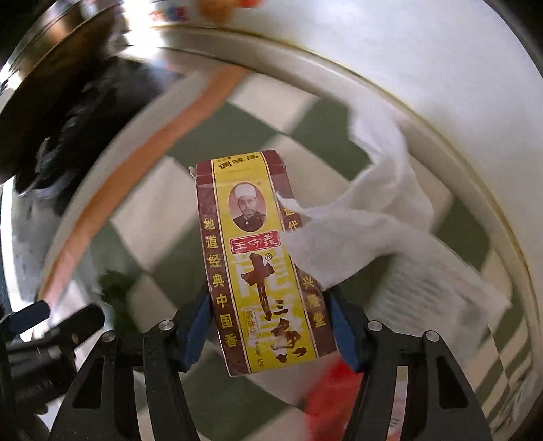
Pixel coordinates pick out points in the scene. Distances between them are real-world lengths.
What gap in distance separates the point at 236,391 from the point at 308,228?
129 millimetres

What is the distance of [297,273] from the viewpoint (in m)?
0.123

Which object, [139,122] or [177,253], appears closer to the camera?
[177,253]

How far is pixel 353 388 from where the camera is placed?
11.4 cm

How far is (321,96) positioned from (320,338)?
19.4 cm

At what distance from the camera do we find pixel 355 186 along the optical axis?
137mm

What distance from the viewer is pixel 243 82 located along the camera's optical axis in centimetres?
18.5

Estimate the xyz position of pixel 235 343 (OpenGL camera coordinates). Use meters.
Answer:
(-0.020, -0.064, -0.107)

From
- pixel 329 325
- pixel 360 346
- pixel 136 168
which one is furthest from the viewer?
pixel 136 168

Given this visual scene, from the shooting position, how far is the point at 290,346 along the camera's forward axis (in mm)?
109

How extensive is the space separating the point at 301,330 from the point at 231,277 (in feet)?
0.168

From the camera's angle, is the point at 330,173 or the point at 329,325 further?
the point at 330,173

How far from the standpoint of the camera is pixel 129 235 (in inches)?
5.99

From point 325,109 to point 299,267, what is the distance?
0.464ft

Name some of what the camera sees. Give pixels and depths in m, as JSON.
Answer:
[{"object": "checkered table", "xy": [217, 400], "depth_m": 0.118}, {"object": "yellow seasoning box", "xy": [262, 271], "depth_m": 0.123}]

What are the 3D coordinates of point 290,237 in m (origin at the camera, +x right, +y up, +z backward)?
(0.012, -0.004, -0.125)

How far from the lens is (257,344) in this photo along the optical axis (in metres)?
0.108

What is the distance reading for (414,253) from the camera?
143 millimetres
